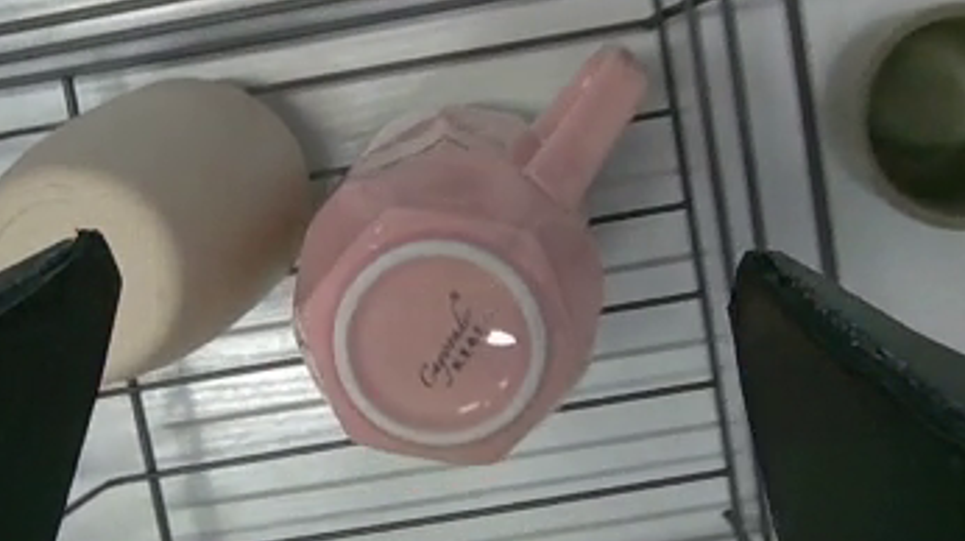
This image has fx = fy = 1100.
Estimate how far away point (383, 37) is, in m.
0.371
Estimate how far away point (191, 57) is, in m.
0.373
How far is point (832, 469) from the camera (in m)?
0.111
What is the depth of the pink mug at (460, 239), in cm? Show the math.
Actual size ≈ 6.9 cm
Edge pixels: (320, 211), (602, 269)
Size in the image = √((602 − 320)² + (269 − 211)²) = 288 px
Depth = focal length × actual size ÷ size in the image = 1100 × 6.9 ÷ 288 = 26.4 cm
